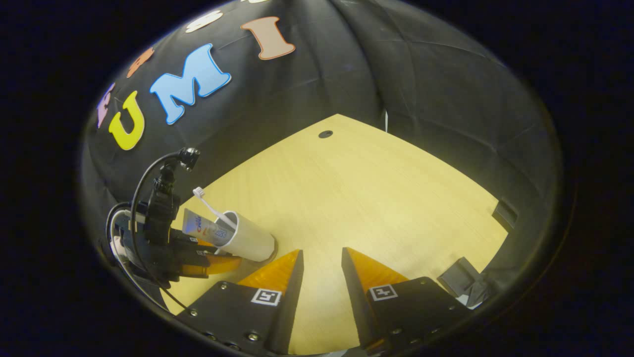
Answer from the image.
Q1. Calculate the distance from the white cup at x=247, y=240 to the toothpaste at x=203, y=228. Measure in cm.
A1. Estimated: 7.6cm.

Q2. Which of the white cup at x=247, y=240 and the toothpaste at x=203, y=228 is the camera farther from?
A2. It would be the white cup.

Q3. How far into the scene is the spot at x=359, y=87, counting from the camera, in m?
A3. It's 0.605m away.

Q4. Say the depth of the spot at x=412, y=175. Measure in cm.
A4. Around 30.3cm.

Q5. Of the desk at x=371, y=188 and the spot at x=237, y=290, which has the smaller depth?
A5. Should be the spot at x=237, y=290.

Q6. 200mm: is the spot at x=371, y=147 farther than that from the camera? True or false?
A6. True.

